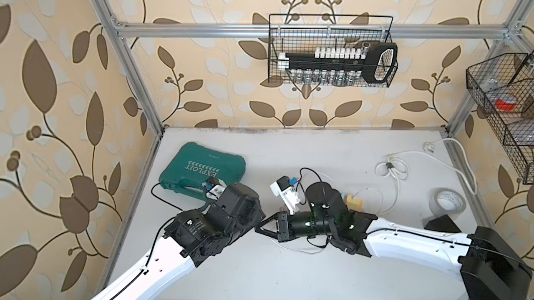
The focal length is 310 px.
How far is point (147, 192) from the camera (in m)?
1.06
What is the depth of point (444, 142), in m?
1.20
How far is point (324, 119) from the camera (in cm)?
123.3
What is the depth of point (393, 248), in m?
0.55
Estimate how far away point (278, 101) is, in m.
1.16
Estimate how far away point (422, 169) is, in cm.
108.9
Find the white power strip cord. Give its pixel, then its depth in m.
(449, 150), 1.181 m
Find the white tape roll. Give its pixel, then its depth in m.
(442, 201), 1.008 m
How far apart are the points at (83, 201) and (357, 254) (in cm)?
72.0
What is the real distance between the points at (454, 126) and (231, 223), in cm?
104.5
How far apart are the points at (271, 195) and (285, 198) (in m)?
0.04
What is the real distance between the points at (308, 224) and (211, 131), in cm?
70.6
